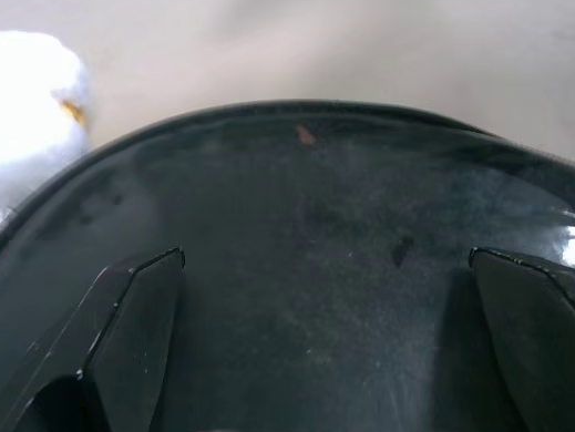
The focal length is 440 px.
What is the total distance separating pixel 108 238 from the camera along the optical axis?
12.1 cm

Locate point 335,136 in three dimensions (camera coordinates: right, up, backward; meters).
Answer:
(0.015, 0.024, -0.134)

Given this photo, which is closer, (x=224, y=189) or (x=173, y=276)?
(x=173, y=276)

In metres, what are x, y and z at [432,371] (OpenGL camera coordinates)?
(0.031, -0.033, -0.092)

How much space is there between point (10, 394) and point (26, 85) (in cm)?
11.9

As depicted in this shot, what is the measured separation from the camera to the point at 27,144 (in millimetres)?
135

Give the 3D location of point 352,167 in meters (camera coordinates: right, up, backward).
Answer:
(0.019, 0.014, -0.127)

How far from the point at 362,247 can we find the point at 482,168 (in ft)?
0.137

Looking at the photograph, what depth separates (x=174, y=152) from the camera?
13.6 cm

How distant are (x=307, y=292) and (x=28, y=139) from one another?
100mm

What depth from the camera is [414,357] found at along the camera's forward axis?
0.094 metres

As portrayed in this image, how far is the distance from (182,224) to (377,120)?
67 millimetres

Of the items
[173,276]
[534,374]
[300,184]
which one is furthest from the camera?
[300,184]

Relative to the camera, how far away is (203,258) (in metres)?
0.114

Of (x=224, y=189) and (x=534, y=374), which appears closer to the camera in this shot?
(x=534, y=374)

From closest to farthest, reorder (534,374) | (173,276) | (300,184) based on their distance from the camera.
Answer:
(534,374) → (173,276) → (300,184)

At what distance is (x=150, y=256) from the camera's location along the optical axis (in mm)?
100

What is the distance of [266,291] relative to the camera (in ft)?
0.348

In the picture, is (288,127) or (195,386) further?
(288,127)

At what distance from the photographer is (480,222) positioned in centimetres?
11.3

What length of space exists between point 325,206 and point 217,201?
0.100 ft

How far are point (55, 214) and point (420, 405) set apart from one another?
0.352 feet

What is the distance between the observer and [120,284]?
74 mm
